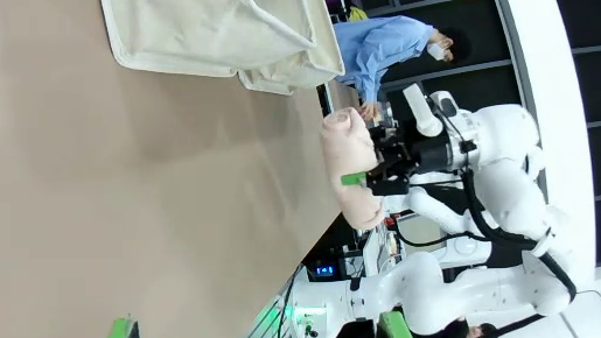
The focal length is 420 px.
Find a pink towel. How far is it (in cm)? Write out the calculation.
Pixel: (344, 138)
Edge pixels: (328, 176), (377, 162)
Size in pixels = sqrt((377 - 328)^2 + (176 - 162)^2) = 51 px
True size ≈ 8.1 cm
Distance = focal length * true size / size in pixels = 420 * 8.1 / 51 = 66.7 cm
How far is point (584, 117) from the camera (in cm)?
307.4
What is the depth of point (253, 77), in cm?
64.8
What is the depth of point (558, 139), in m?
3.229
